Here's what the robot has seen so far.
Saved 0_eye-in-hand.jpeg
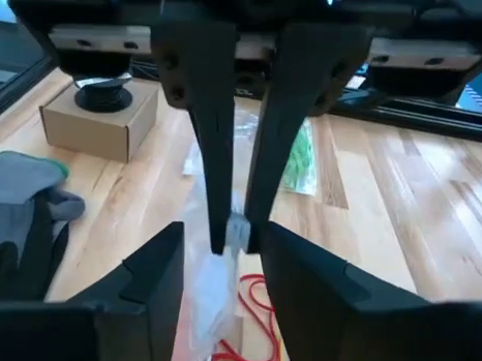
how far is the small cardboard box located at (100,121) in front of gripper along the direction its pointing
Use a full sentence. The approach depth from the fingertips to the small cardboard box located at (100,121) is about 26.9 centimetres.
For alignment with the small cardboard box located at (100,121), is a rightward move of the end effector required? nope
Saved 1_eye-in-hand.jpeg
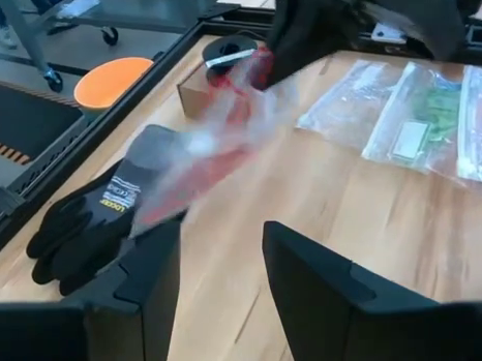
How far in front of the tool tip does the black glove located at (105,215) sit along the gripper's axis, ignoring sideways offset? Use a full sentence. Along the tool axis, the black glove located at (105,215) sits beyond the tool tip by 23.2 centimetres.
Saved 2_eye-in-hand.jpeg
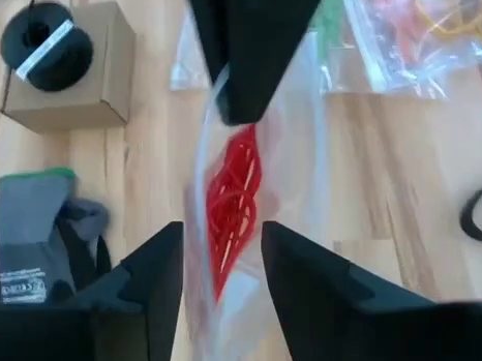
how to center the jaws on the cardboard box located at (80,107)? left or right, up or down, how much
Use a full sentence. For the TCP to aim directly at the cardboard box located at (80,107), the required in-plane correction is 11.2 centimetres to the left and 1.5 centimetres up.
